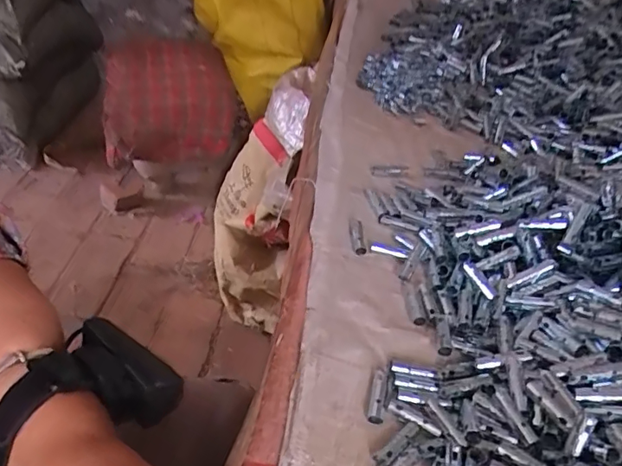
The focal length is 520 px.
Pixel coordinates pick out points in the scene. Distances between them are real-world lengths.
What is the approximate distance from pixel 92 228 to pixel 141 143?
0.807 feet

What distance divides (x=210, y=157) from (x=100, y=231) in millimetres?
274

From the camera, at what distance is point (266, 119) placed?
86.9 cm

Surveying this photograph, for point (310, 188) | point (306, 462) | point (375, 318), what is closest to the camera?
point (306, 462)

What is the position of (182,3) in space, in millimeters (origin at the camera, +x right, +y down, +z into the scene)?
(-280, -502, 1148)

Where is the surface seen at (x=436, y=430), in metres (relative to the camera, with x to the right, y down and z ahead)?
(0.085, 0.134, 0.354)

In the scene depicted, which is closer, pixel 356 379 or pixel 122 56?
pixel 356 379

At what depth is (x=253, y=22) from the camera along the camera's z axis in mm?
957

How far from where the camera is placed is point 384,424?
1.172ft

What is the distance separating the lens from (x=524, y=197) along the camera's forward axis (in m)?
0.482

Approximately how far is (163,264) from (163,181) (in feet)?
0.669

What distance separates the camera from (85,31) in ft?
3.871

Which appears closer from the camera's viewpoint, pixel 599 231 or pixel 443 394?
pixel 443 394

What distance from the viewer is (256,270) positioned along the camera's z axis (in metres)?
0.884

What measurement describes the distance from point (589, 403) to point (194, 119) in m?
0.849

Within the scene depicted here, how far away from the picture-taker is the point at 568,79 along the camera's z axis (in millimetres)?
693

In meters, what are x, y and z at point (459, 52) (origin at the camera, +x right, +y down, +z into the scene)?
(0.200, -0.243, 0.719)

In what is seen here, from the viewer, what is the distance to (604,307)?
391mm

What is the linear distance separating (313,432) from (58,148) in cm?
105.8

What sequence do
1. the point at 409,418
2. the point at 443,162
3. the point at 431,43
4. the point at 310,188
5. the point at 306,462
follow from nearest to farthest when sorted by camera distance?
the point at 306,462, the point at 409,418, the point at 310,188, the point at 443,162, the point at 431,43

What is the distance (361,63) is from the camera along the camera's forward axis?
27.85 inches

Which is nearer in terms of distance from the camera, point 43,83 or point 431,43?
point 431,43

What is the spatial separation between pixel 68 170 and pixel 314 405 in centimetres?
100.7
